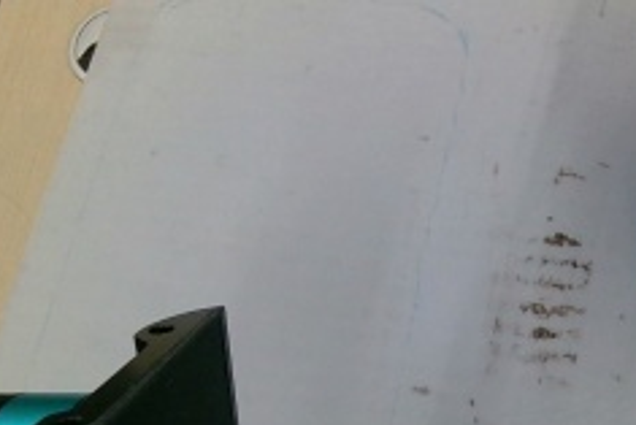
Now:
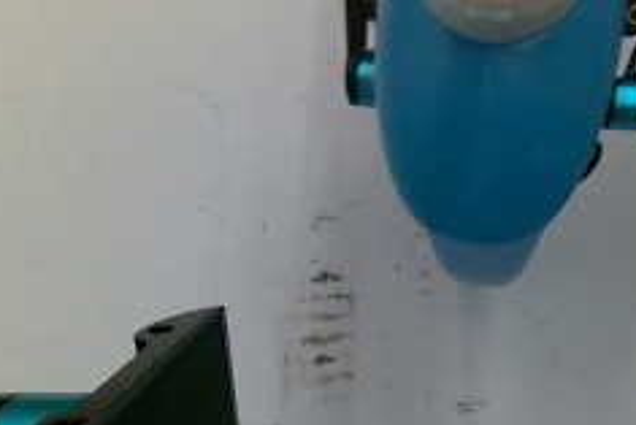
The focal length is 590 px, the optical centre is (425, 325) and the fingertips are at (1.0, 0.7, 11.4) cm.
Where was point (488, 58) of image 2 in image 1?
out of view
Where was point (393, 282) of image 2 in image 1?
out of view
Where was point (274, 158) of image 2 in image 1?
[520, 100]
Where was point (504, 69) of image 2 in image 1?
out of view
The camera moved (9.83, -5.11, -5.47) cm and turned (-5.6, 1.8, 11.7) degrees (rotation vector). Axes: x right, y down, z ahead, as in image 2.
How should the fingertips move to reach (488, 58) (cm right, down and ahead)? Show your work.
Match in image 1: out of view, so can't triangulate
Depth by eye ≈ 13.8 cm
Right of the camera = (x - centre x) × depth / focal length = (488 - 425) × 13.8 / 590 = 1.5 cm
Down from the camera = (y - centre y) × depth / focal length = (58 - 325) × 13.8 / 590 = -6.2 cm
From the fingertips = (right, down, depth) - fingertips = (1.5, -6.2, 13.8) - (1.0, 0.7, 11.4) = (0.5, -6.9, 2.4) cm
Is that point where the fingertips would close? no
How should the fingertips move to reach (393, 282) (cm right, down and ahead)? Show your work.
Match in image 1: out of view, so can't triangulate
Depth by eye ≈ 32.3 cm
Right of the camera = (x - centre x) × depth / focal length = (393 - 425) × 32.3 / 590 = -1.8 cm
Down from the camera = (y - centre y) × depth / focal length = (282 - 325) × 32.3 / 590 = -2.4 cm
From the fingertips = (right, down, depth) - fingertips = (-1.8, -2.4, 32.3) - (1.0, 0.7, 11.4) = (-2.8, -3.1, 20.9) cm
Is that point where the fingertips would close? no
